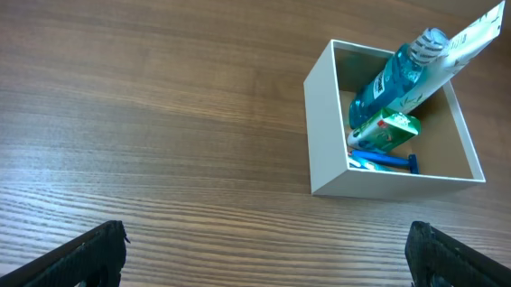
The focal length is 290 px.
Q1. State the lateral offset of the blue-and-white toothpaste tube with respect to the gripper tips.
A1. right 9.2 in

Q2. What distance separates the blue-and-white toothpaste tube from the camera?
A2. 12.8 in

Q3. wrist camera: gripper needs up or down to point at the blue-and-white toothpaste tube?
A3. up

